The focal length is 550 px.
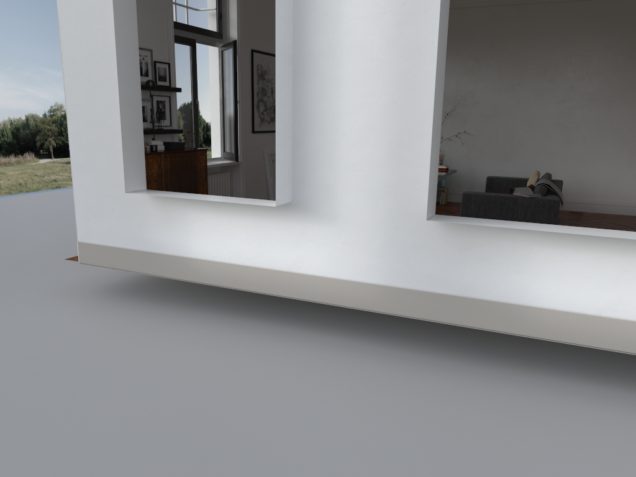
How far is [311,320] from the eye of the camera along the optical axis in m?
5.63

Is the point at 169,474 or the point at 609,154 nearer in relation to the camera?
the point at 169,474

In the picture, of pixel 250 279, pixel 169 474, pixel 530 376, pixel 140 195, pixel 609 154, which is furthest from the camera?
pixel 609 154

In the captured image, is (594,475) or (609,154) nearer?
(594,475)

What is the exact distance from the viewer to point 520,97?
10.2 metres

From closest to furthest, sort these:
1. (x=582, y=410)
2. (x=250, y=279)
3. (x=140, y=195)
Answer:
1. (x=582, y=410)
2. (x=250, y=279)
3. (x=140, y=195)

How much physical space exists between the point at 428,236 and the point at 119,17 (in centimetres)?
338

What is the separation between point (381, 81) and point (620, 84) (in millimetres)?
7203

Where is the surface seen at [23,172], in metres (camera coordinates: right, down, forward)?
(-4.86, -1.29, 9.11)

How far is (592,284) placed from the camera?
401 cm

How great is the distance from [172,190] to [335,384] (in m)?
3.29

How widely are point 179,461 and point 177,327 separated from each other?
87.2 inches

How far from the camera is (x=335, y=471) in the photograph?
3.23 metres

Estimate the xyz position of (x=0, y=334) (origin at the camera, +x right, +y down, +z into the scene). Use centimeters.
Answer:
(-296, 78, 513)

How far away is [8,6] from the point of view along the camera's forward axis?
854 centimetres

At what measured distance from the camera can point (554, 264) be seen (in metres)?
4.09

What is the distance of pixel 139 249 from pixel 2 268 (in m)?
2.79

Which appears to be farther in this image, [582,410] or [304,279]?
[304,279]

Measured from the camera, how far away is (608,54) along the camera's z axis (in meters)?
9.52

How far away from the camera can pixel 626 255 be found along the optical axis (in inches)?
153

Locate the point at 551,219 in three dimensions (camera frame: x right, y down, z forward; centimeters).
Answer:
(303, -40, 715)

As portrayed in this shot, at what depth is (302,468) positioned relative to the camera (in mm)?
3249

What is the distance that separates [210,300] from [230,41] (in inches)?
176
